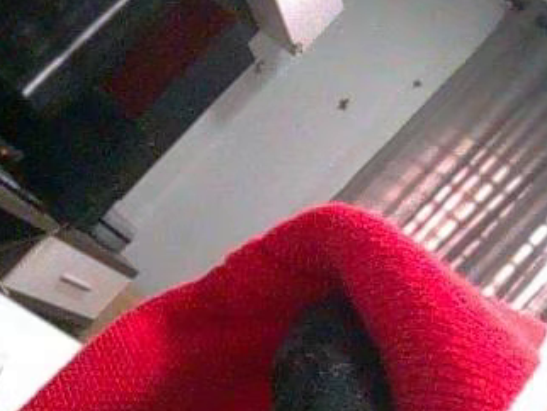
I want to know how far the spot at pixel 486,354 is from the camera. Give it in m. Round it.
approx. 0.06 m
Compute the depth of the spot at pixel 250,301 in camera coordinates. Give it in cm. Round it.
approx. 10 cm
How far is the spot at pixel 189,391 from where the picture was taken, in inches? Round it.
approx. 4 in
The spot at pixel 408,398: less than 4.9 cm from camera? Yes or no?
no
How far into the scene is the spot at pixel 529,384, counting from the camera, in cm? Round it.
approx. 6 cm
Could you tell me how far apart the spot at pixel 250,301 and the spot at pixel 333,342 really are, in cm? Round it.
approx. 3 cm
